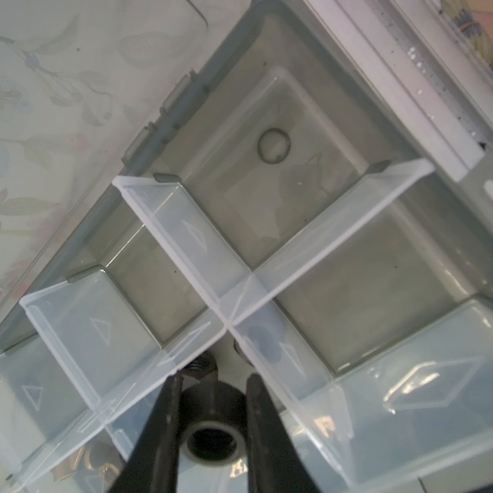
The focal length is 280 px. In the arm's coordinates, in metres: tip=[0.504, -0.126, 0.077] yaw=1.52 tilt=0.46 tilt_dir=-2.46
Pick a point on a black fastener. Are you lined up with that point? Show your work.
Black fastener: pixel (213, 435)
Where the gripper would land: (207, 391)
Offset right in the picture ~ 0.004 m
Offset up in the picture ~ -0.009 m
Picture right, in the arm's axes = (cos(yaw), sin(yaw)) = (cos(1.52), sin(1.52)) = (0.051, 0.999)
Picture up, in the arm's axes = (-sin(yaw), cos(yaw)) = (-0.999, 0.051)
Move = offset right * picture right + offset up * picture up = 0.004 * (0.051, 0.999) + (-0.009) * (-0.999, 0.051) = (0.009, 0.004) m
Goal = tip + move = (0.504, -0.126) + (0.009, 0.004) = (0.513, -0.122) m
Length of the move = sqrt(0.009**2 + 0.004**2) = 0.010 m
Lined up (within 0.02 m)? 0.010 < 0.02, so yes
